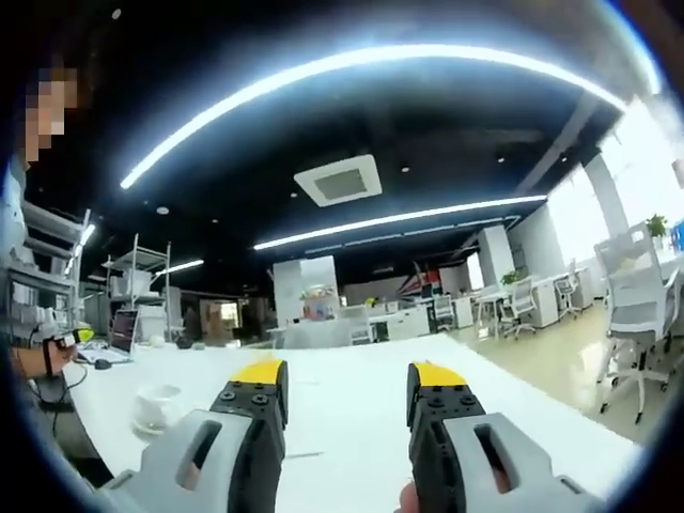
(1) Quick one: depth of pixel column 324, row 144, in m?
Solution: 2.311 m.
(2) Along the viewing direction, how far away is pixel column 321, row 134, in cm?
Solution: 215.3 cm.
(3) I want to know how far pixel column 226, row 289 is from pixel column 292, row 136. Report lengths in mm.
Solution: 4494 mm.
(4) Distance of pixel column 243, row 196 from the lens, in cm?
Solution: 296.7 cm.
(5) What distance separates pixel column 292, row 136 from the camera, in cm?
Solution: 211.9 cm.
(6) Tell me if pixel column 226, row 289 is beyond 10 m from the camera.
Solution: Nope.
